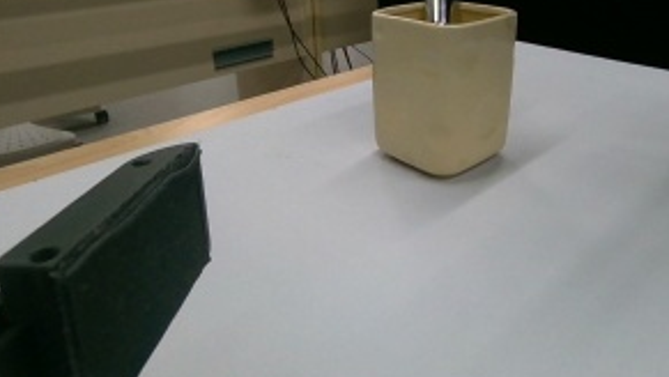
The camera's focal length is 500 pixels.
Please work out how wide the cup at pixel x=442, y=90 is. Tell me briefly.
Roughly 0.098 meters.
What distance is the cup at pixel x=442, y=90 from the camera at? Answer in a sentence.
It's 0.321 meters away.
